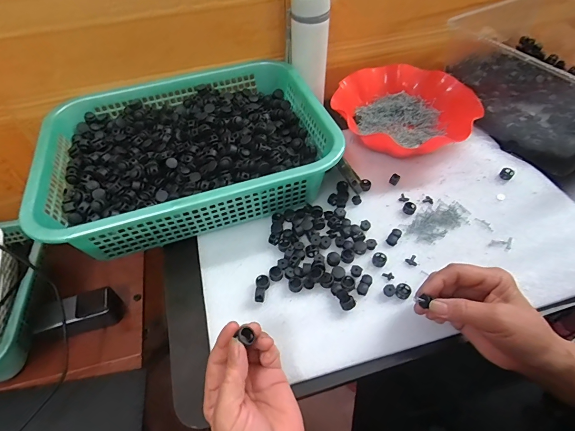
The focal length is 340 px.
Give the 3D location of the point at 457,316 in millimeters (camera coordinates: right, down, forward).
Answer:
(159, 95, 319)

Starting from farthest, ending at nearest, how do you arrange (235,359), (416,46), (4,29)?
1. (416,46)
2. (4,29)
3. (235,359)

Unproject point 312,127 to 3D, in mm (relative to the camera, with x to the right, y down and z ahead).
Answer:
(37, -128, 495)

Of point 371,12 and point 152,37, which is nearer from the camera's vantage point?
point 152,37

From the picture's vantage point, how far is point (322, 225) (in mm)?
464

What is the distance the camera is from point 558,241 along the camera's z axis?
44.1 centimetres

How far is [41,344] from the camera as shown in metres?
0.592

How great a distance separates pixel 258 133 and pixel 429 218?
0.268 metres

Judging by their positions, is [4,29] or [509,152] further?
[509,152]

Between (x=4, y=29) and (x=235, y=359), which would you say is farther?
(x=4, y=29)

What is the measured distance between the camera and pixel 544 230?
0.449 metres

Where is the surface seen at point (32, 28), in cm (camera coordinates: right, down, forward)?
(-35.1, -25.8, 46.8)

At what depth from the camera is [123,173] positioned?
19.04 inches

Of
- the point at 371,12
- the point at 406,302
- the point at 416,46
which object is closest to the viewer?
the point at 406,302

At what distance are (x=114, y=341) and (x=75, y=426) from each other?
132 mm

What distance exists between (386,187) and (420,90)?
286 mm

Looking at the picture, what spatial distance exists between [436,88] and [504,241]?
0.343 meters

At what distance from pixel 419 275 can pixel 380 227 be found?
0.084 meters

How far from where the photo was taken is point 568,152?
0.509 meters

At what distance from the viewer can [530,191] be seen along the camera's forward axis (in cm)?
49.2

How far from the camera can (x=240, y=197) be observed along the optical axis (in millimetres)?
420

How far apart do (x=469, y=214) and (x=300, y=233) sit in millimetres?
240

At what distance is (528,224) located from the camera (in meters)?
0.458
